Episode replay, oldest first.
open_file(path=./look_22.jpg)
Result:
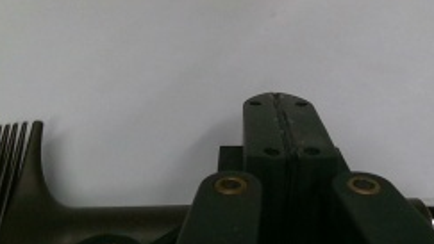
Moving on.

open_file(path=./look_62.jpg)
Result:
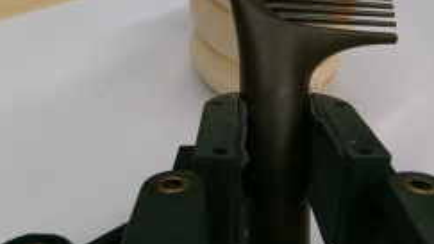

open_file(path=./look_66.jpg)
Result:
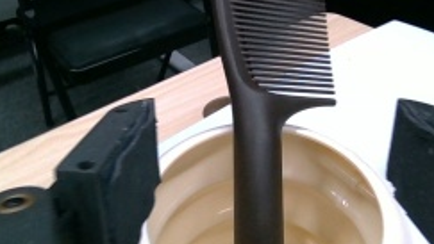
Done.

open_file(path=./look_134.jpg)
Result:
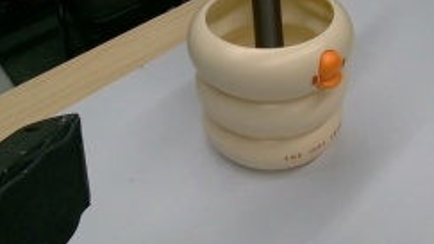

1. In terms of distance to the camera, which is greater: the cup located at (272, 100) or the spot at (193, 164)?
the spot at (193, 164)
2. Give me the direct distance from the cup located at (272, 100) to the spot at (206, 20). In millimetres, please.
65 mm
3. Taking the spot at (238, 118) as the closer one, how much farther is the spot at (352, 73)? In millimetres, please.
100 mm
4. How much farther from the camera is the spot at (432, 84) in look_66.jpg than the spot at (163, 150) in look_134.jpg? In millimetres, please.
51 mm
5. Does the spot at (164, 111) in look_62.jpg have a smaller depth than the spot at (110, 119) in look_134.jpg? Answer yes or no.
yes
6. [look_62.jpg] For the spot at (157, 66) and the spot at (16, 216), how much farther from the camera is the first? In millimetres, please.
80 mm
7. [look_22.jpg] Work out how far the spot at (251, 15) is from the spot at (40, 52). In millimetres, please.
71 mm
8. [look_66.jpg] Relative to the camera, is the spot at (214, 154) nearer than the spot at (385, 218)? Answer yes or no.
no
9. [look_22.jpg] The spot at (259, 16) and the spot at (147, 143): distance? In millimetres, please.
57 mm
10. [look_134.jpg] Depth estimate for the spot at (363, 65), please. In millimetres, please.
342 mm
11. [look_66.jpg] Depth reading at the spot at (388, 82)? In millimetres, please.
351 mm
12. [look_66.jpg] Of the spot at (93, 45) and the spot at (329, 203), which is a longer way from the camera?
the spot at (93, 45)
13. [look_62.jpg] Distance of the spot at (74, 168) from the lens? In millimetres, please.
215 mm
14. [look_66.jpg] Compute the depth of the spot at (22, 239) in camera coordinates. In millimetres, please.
64 mm
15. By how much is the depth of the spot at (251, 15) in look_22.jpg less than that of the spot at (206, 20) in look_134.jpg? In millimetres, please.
103 mm
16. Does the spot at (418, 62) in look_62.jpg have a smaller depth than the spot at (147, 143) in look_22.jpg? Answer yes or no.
no
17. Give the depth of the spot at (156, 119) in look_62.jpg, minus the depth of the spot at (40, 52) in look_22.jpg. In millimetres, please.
108 mm
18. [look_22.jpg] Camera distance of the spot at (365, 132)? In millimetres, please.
114 mm
